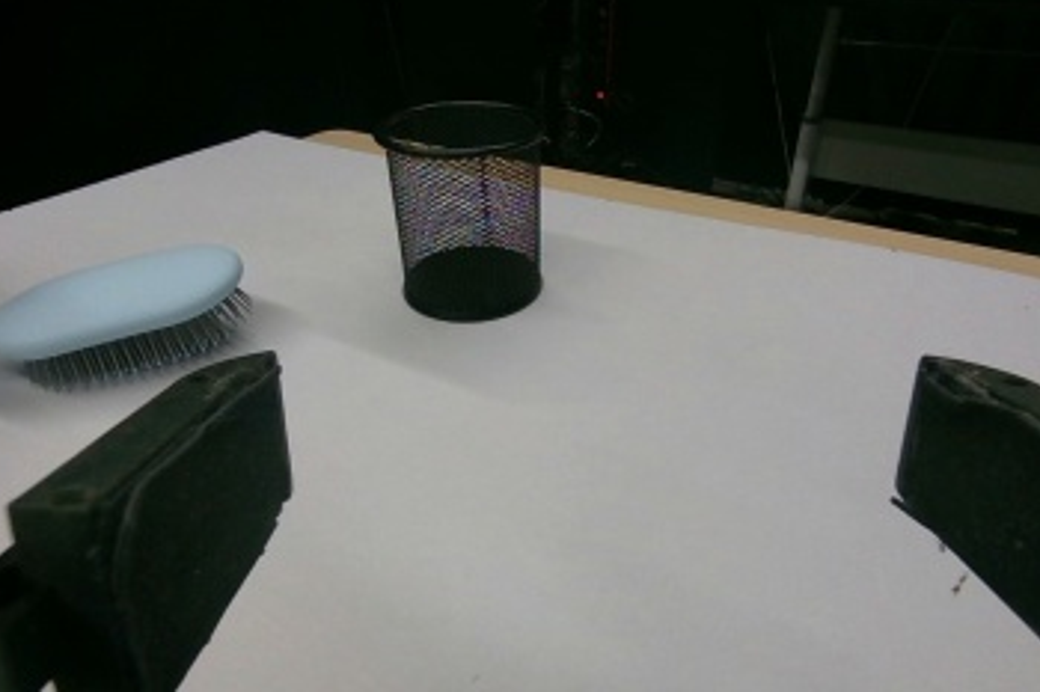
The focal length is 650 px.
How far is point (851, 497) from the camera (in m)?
0.25
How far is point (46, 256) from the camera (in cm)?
43.4
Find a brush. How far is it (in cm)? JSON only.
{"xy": [96, 319], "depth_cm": 29.9}
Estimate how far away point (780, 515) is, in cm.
24.2
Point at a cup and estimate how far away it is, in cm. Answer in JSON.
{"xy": [465, 206], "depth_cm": 32.0}
